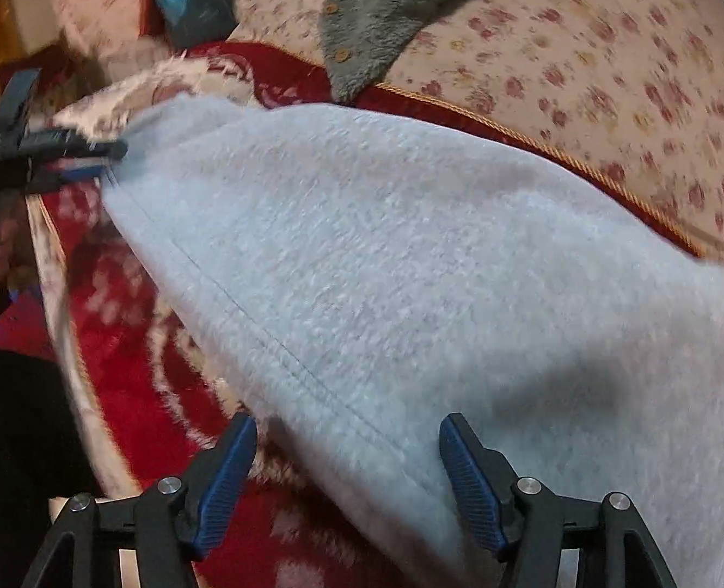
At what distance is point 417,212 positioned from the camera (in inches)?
6.69

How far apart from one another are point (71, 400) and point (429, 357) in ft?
0.94

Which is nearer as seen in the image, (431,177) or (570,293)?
(570,293)

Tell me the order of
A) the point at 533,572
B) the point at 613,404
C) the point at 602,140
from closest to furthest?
the point at 533,572 < the point at 613,404 < the point at 602,140

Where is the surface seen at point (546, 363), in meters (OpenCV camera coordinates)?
(0.074, 0.026, 0.117)

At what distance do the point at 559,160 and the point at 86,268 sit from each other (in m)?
0.52

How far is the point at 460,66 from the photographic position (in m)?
0.37

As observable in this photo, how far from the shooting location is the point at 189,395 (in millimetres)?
151

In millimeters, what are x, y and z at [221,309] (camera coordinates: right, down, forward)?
(-68, 7, 153)

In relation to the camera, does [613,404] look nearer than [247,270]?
Yes

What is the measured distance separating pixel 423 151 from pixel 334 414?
0.482 ft

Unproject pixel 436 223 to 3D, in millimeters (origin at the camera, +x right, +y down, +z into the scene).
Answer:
(38, -36, 165)

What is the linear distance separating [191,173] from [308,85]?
377 mm

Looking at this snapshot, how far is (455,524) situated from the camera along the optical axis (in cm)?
8.9

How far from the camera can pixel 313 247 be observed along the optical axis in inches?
6.56

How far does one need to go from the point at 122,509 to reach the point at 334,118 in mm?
228

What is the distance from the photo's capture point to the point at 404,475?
102 millimetres

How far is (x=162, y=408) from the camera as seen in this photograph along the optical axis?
0.489ft

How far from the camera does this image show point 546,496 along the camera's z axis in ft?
0.21

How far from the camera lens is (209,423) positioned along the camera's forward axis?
14.1 cm

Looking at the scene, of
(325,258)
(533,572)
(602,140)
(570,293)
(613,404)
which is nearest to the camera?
(533,572)

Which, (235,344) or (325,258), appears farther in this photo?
(325,258)

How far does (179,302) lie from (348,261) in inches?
3.71
